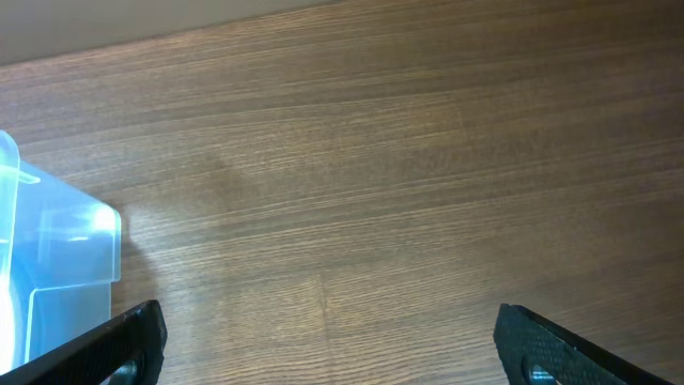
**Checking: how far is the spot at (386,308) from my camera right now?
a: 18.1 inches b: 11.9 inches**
b

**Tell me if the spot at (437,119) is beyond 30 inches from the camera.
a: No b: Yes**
a

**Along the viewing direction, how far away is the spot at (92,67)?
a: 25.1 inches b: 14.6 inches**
b

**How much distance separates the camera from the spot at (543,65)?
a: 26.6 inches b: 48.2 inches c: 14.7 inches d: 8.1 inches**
c

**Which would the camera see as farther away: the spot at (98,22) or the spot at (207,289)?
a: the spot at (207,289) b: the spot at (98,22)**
b

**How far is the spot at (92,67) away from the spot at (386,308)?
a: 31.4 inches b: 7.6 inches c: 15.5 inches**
c

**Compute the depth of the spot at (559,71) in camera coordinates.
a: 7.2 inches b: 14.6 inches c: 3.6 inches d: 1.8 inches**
b

